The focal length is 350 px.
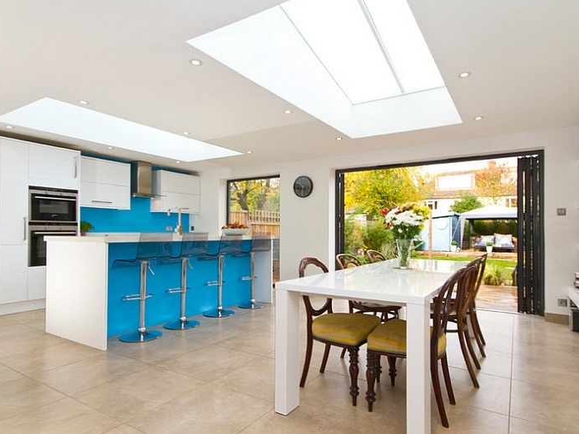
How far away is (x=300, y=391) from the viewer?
229 centimetres

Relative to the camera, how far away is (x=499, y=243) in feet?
15.2

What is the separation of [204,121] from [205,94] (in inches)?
34.1

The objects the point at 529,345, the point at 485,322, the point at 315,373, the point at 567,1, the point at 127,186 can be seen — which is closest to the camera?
the point at 567,1

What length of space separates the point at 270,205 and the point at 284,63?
147 inches

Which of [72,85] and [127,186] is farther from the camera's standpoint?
[127,186]

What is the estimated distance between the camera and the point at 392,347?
6.09 ft

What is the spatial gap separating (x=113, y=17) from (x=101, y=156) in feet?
14.5

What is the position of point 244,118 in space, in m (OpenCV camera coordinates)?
(-0.49, -1.11, 4.00)

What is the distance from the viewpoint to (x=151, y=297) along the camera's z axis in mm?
3765

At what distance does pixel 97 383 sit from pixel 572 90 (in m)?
4.46

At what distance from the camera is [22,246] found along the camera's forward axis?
15.7ft

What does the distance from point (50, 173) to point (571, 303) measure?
22.6 ft

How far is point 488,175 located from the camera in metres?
4.69

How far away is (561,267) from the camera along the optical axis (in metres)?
3.94

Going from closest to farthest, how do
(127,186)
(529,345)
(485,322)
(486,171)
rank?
(529,345) → (485,322) → (486,171) → (127,186)

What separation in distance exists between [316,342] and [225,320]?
1367 millimetres

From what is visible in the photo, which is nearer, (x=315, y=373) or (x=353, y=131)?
(x=315, y=373)

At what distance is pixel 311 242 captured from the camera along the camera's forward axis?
19.3 ft

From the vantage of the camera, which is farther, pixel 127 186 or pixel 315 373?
pixel 127 186

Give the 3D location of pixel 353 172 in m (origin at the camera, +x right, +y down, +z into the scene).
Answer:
(1.10, -0.75, 5.80)

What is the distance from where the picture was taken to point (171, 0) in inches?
79.0

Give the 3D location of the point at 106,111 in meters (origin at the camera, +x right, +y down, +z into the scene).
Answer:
(-1.94, -1.12, 3.88)
